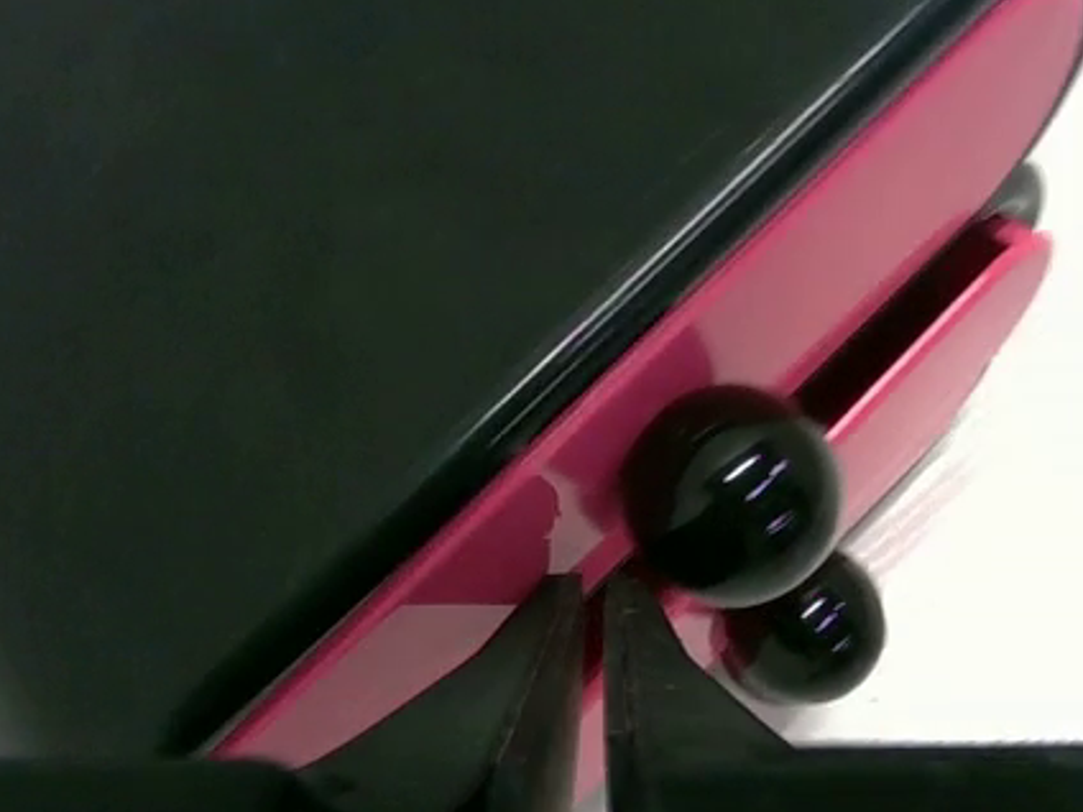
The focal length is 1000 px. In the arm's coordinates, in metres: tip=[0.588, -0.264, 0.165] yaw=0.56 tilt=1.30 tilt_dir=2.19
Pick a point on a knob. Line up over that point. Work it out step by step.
Knob: pixel (729, 476)
Going straight down, the gripper lands at: (587, 600)
Offset right in the picture ≈ 0.026 m
Offset up in the picture ≈ 0.005 m
Picture right, in the arm's axes = (cos(yaw), sin(yaw)) = (cos(0.56), sin(0.56)) = (0.847, 0.531)
Picture up, in the arm's axes = (-sin(yaw), cos(yaw)) = (-0.531, 0.847)
Move = offset right · picture right + offset up · picture up = 0.026 · (0.847, 0.531) + 0.005 · (-0.531, 0.847) = (0.019, 0.018) m
Target = tip + move = (0.588, -0.264) + (0.019, 0.018) = (0.607, -0.246) m
Distance to move = √(0.019² + 0.018²) = 0.026 m
Lined up already (within 0.02 m)? 0.026 ≥ 0.02, so no
